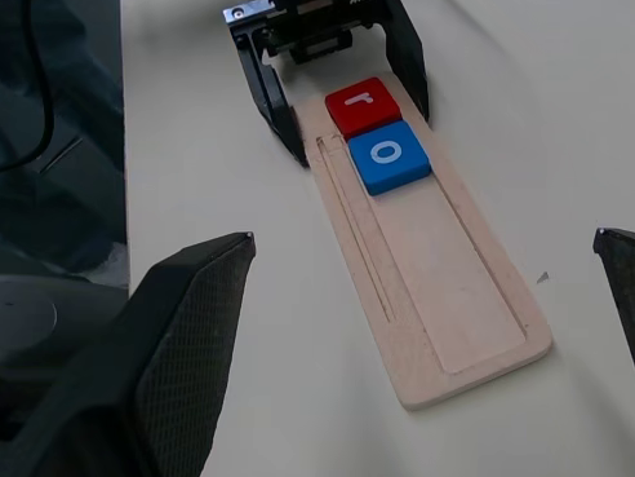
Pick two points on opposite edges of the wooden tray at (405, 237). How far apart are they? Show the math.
True size ≈ 6.4 cm
Opposite edges: (346, 261), (477, 209)
Size in the image = √((477 - 346)² + (261 - 209)²) = 141 px
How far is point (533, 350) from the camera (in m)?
0.193
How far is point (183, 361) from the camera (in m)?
0.068
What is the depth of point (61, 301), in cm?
35.4
